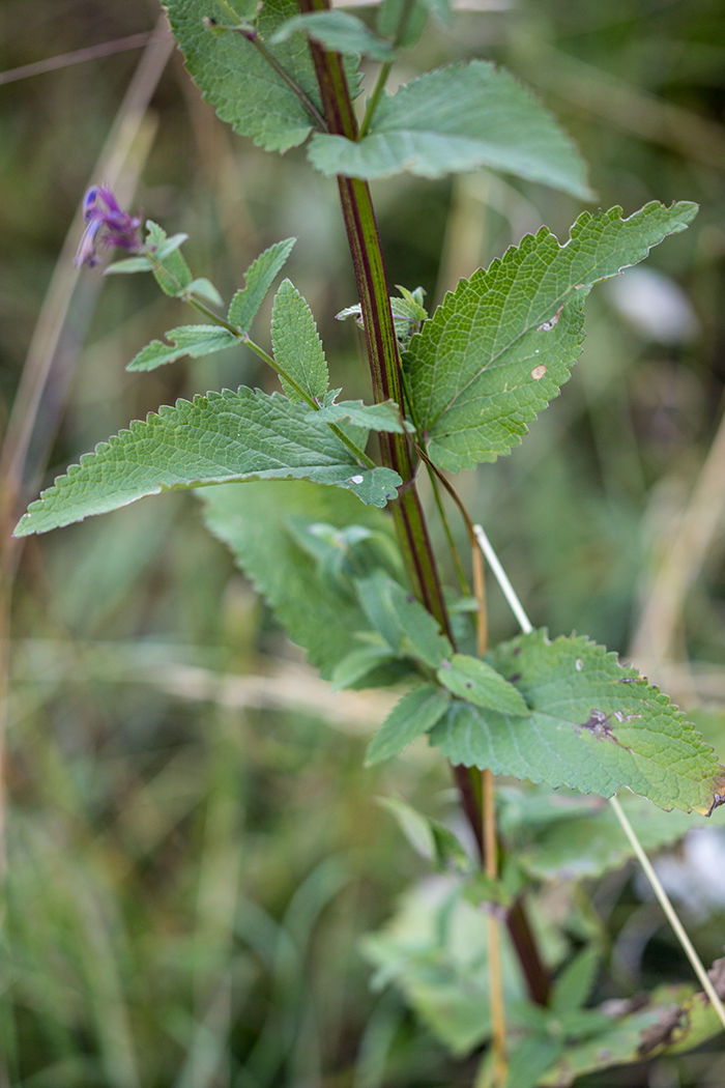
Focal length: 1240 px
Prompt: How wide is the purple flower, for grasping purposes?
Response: Approximately 1.0 cm.

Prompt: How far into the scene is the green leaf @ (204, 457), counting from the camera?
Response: Approximately 24.5 cm.

